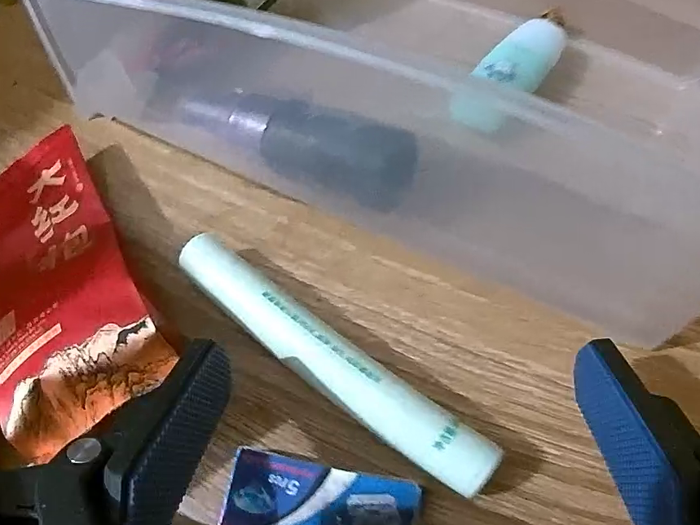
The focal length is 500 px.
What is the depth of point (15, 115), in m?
0.204
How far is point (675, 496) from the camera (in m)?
0.060
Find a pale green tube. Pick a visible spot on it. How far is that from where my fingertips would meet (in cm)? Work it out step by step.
Where the fingertips would meet: at (403, 353), depth ~ 12.9 cm
Pale green tube: at (383, 401), depth ~ 11.6 cm
Ahead = object depth - fingertip depth = 11.6 - 12.9 = -1.3 cm
Right of the fingertips ~ -0.5 cm
Down from the fingertips ~ 0.9 cm
Distance = sqrt(ahead**2 + right**2 + down**2) = sqrt((-1.3)**2 + (-0.5)**2 + 0.9**2) = 1.7 cm
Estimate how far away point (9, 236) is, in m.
0.141
